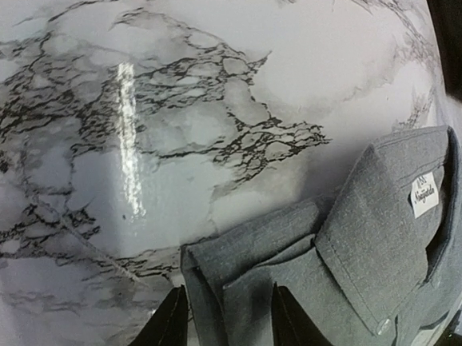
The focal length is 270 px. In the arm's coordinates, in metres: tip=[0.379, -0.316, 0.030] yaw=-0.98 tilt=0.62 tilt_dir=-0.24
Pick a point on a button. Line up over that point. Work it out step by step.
Button: pixel (384, 325)
Going straight down, the gripper lands at: (227, 297)
Gap right in the picture ≈ 0.101 m
Gap up in the picture ≈ -0.054 m
Picture right, in the arm's axes = (cos(yaw), sin(yaw)) = (cos(-0.98), sin(-0.98)) = (0.557, -0.830)
Picture up, in the arm's axes = (-sin(yaw), cos(yaw)) = (0.830, 0.557)
Move = gap right × picture right + gap up × picture up = 0.101 × (0.557, -0.830) + (-0.054) × (0.830, 0.557) = (0.011, -0.114) m
New position = tip + move = (0.379, -0.316) + (0.011, -0.114) = (0.390, -0.430) m
Distance to move = √(0.011² + (-0.114)²) = 0.115 m
Already lined up (within 0.02 m)? 0.115 ≥ 0.02, so no
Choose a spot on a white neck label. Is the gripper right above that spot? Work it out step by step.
White neck label: pixel (424, 193)
Going straight down, the gripper lands at: (227, 297)
Gap right in the picture ≈ 0.131 m
Gap up in the picture ≈ 0.028 m
Picture right, in the arm's axes = (cos(yaw), sin(yaw)) = (cos(-0.98), sin(-0.98)) = (0.557, -0.830)
Picture up, in the arm's axes = (-sin(yaw), cos(yaw)) = (0.830, 0.557)
Move = gap right × picture right + gap up × picture up = 0.131 × (0.557, -0.830) + 0.028 × (0.830, 0.557) = (0.096, -0.093) m
New position = tip + move = (0.379, -0.316) + (0.096, -0.093) = (0.475, -0.409) m
Distance to move = √(0.096² + (-0.093)²) = 0.134 m
Lined up (within 0.02 m)? 0.134 ≥ 0.02, so no
